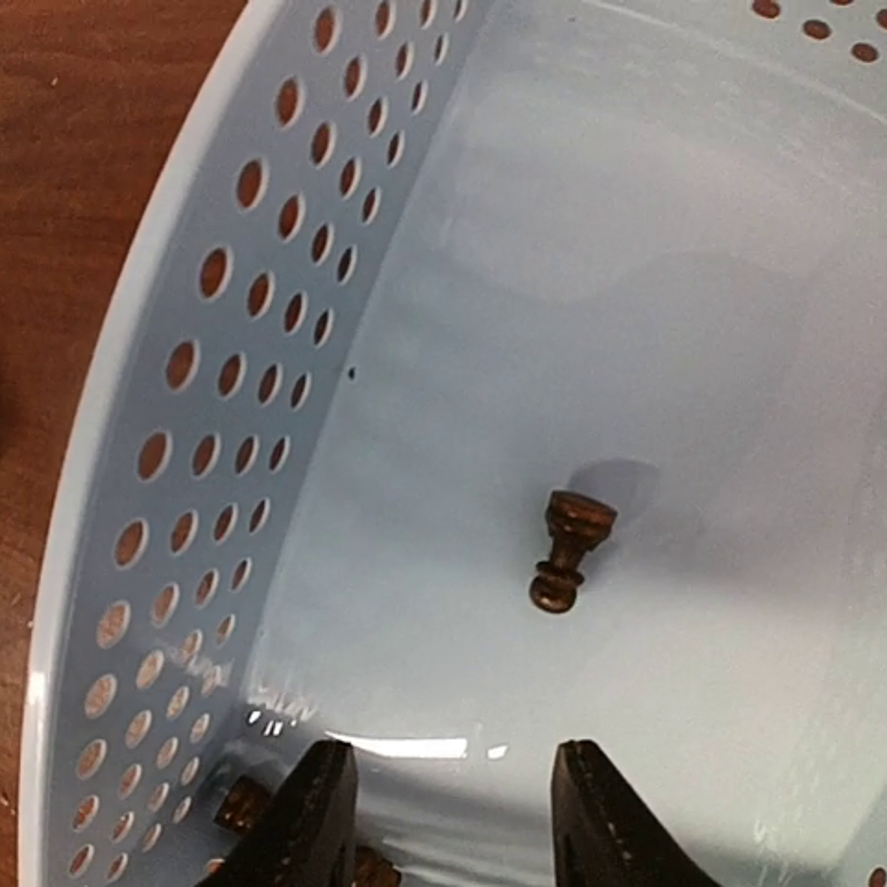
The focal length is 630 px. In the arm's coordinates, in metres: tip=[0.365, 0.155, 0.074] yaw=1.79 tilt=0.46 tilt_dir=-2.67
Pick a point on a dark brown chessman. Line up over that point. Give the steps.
Dark brown chessman: at (579, 522)
Where the gripper would land: (482, 660)
Gap right in the picture ≈ 0.024 m
Gap up in the picture ≈ 0.037 m
Picture right, in the arm's axes = (cos(yaw), sin(yaw)) = (cos(1.79), sin(1.79)) = (-0.217, 0.976)
Picture up, in the arm's axes = (-sin(yaw), cos(yaw)) = (-0.976, -0.217)
Move = gap right × picture right + gap up × picture up = 0.024 × (-0.217, 0.976) + 0.037 × (-0.976, -0.217) = (-0.041, 0.015) m
Target = tip + move = (0.365, 0.155) + (-0.041, 0.015) = (0.324, 0.170) m
Length of the move = √((-0.041)² + 0.015²) = 0.044 m
Lined up before the move (within 0.02 m)? 0.044 ≥ 0.02, so no
